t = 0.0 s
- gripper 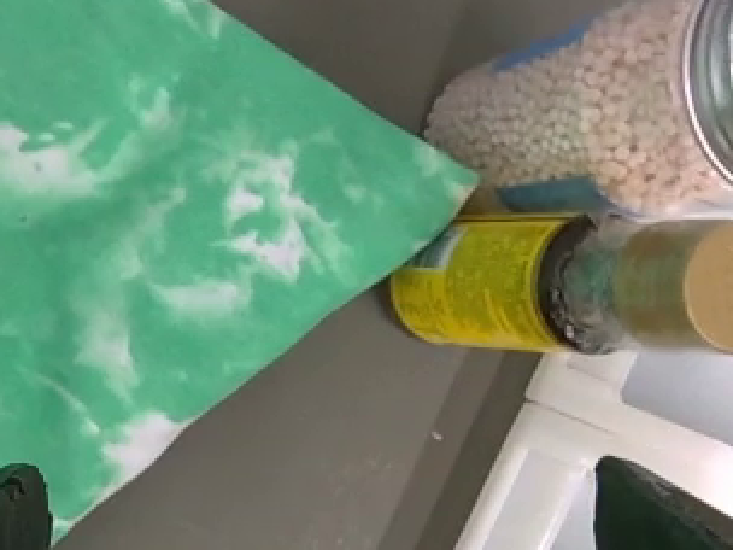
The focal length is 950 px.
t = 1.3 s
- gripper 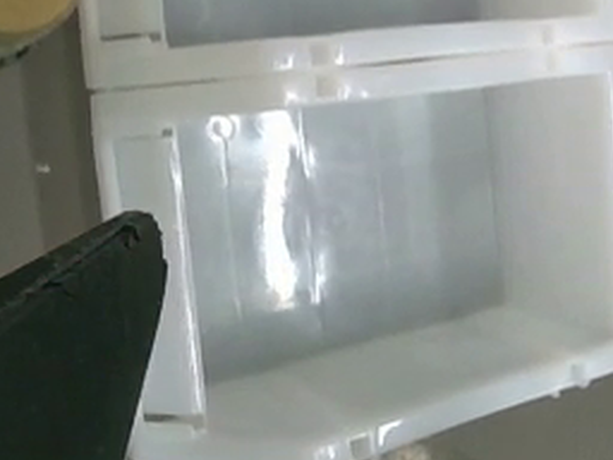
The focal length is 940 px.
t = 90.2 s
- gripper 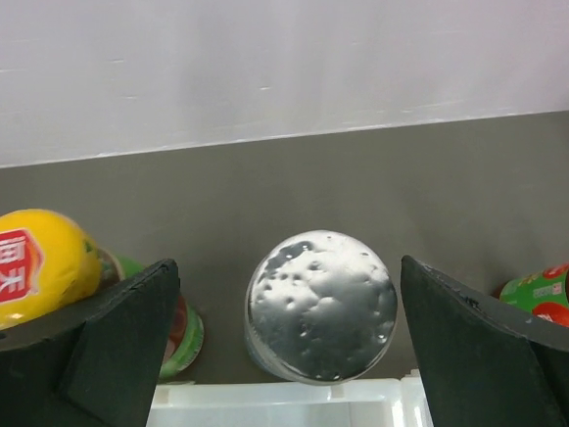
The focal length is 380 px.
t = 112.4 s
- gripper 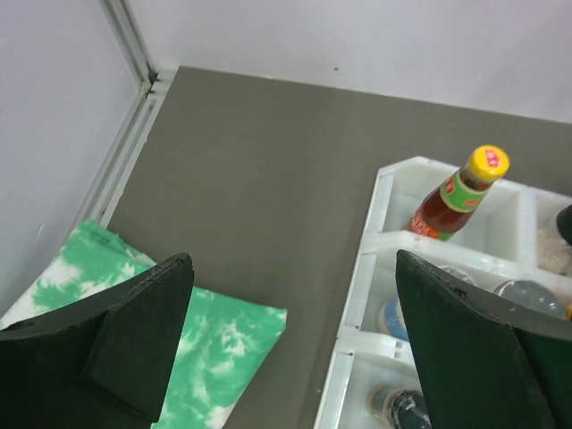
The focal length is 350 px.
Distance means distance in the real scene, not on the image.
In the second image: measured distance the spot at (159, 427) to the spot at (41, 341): 0.208 metres.
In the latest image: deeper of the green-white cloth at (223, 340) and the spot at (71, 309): The green-white cloth at (223, 340).
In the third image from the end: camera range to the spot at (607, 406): 0.447 metres.
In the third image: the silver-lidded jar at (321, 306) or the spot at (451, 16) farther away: The spot at (451, 16).
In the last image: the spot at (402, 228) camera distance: 0.480 metres.
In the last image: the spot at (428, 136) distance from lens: 0.567 metres.
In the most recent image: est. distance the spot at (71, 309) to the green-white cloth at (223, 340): 0.310 metres.
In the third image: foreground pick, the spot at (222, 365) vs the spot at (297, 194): The spot at (222, 365).
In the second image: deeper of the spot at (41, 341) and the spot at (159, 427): The spot at (159, 427).
